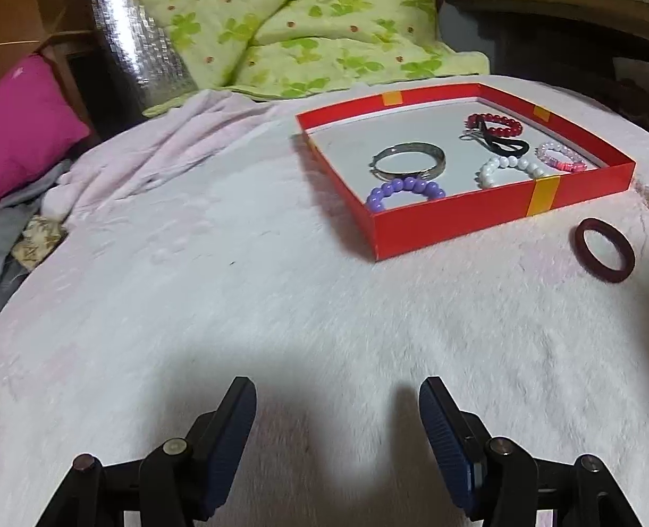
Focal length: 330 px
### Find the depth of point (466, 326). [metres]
0.146 metres

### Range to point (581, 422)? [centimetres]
9.5 centimetres

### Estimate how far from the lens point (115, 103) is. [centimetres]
77.7 centimetres

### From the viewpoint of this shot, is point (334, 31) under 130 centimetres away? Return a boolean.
true

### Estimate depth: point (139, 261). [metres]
0.263 metres

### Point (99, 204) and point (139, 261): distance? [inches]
12.9 inches

